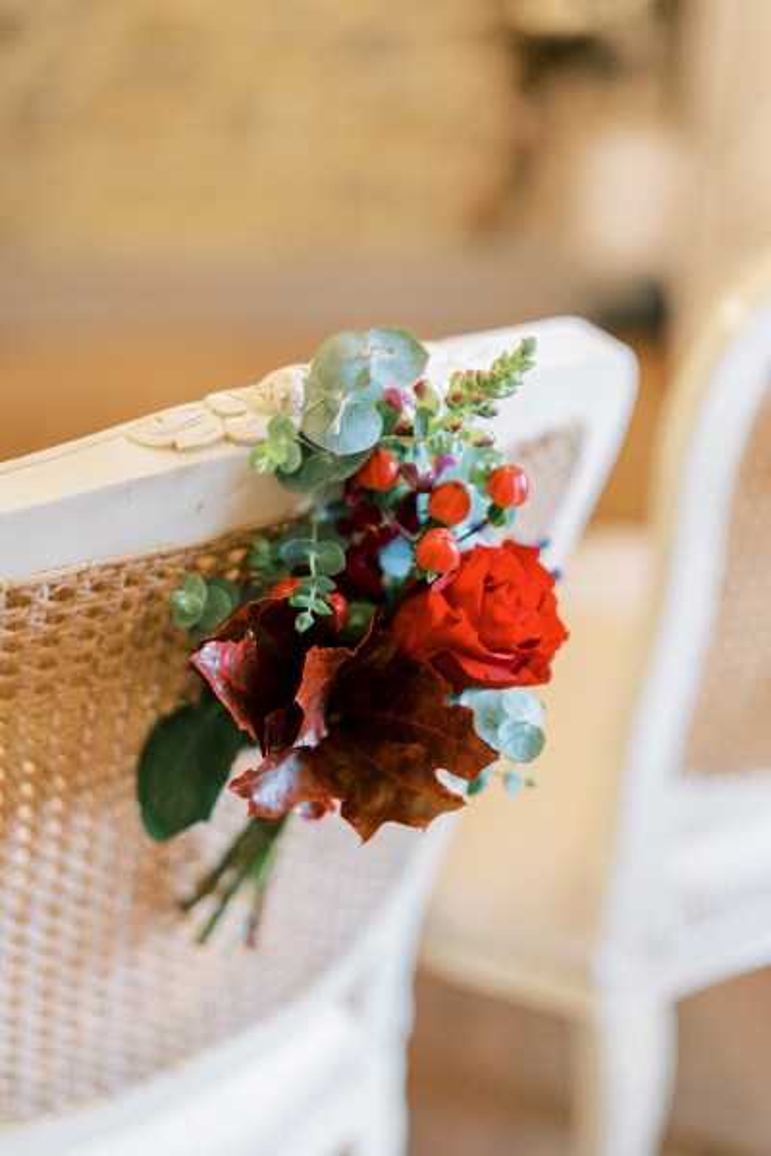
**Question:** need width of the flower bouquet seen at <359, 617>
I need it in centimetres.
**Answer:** About 15cm.

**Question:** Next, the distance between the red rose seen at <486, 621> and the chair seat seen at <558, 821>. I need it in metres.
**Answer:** About 0.58m.

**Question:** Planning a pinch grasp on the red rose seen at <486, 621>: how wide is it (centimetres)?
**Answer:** About 7cm.

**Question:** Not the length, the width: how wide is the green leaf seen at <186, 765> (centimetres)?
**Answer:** About 4cm.

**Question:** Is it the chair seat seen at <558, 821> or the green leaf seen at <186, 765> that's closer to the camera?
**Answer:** The green leaf.

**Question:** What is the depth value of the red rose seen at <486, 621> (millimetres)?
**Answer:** About 826mm.

